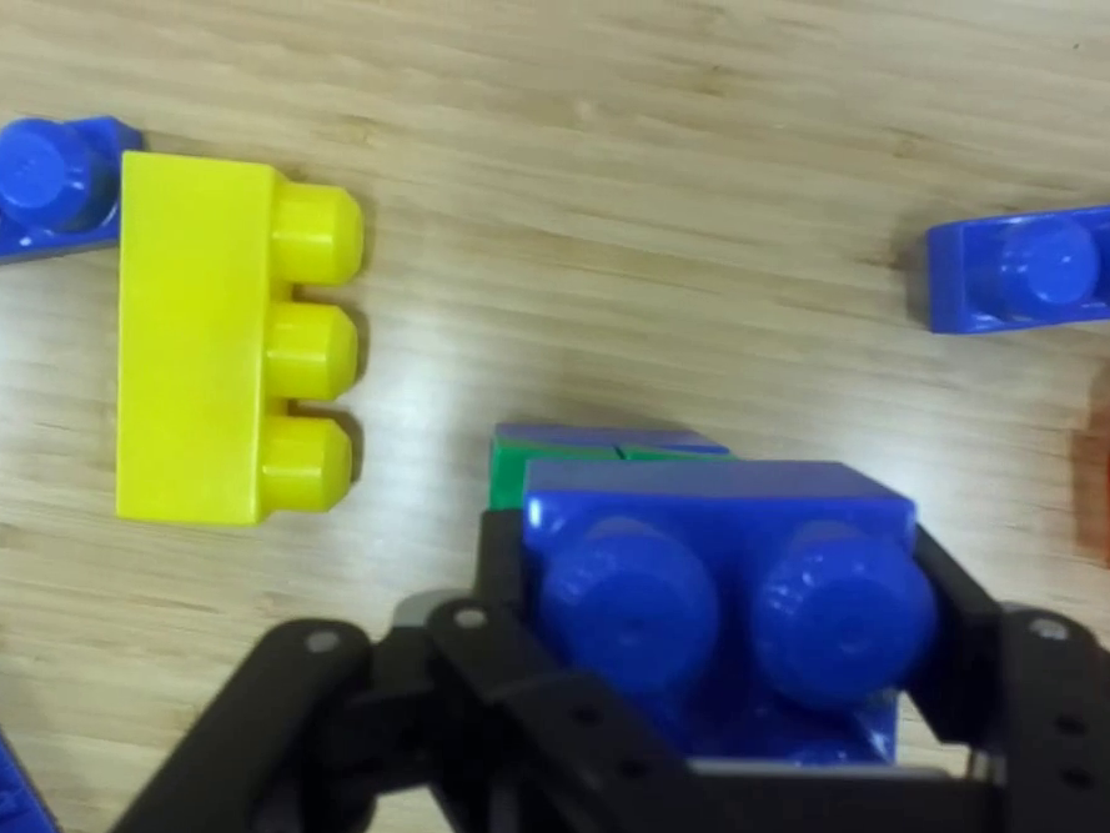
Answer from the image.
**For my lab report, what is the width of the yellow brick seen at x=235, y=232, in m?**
About 0.061 m.

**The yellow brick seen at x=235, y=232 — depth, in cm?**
About 24.0 cm.

